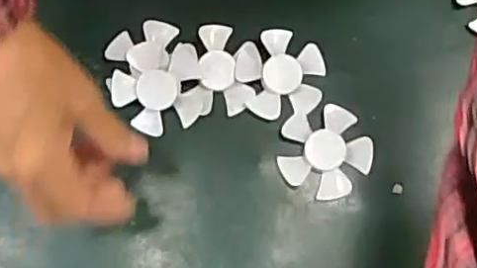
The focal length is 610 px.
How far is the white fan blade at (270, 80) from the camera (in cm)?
48.7
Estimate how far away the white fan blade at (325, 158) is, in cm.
47.3
